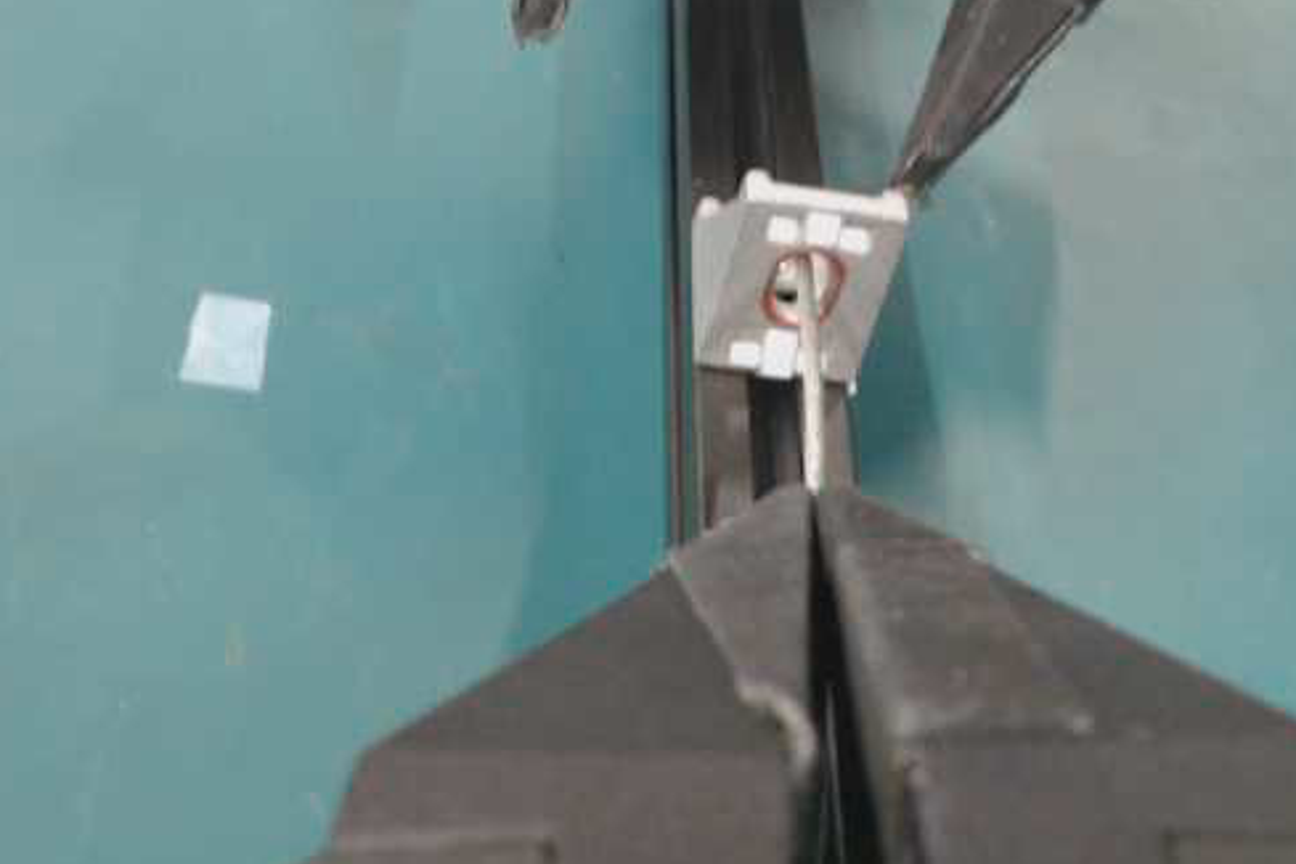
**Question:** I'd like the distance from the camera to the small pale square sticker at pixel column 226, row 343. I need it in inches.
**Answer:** ~9.6 inches

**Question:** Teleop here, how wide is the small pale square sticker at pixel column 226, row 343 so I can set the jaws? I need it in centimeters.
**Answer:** ~1.1 centimeters

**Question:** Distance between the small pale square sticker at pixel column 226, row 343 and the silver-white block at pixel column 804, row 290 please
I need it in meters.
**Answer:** ~0.093 meters

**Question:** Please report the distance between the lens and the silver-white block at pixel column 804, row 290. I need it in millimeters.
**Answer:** ~198 millimeters

